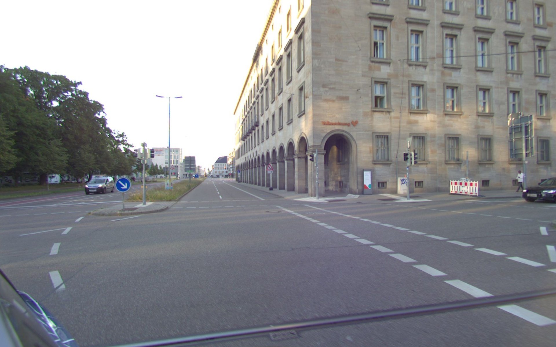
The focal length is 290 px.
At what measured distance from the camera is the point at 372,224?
9201 millimetres

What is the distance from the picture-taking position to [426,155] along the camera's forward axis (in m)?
23.6

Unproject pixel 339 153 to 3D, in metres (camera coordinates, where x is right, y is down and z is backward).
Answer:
(5.74, -1.63, -25.21)

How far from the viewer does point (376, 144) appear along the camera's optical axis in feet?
74.8

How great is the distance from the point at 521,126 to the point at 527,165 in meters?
3.15

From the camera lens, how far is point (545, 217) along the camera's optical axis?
10.5m

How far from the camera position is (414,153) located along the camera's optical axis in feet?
63.8

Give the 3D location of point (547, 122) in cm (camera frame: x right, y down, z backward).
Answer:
(2512, -452, -2654)

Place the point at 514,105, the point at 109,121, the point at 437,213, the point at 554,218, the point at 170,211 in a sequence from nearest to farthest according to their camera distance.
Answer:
the point at 554,218 < the point at 437,213 < the point at 170,211 < the point at 514,105 < the point at 109,121

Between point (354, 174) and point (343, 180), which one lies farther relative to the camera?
point (343, 180)

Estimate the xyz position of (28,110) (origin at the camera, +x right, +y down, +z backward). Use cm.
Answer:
(-3015, -746, -3550)

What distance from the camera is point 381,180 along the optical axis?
74.5 ft

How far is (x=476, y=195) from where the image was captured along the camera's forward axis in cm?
2127

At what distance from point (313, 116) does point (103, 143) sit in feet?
186

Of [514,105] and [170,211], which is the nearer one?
[170,211]

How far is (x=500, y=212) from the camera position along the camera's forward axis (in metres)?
12.1

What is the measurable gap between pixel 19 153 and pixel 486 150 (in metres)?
47.2

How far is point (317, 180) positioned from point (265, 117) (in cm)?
1999

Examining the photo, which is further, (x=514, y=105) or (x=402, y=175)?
(x=514, y=105)

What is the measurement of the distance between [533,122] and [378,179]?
491 inches

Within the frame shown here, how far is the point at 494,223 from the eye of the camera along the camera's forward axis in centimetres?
913

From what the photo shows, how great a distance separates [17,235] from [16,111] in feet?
104

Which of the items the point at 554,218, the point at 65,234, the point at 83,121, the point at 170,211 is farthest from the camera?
the point at 83,121
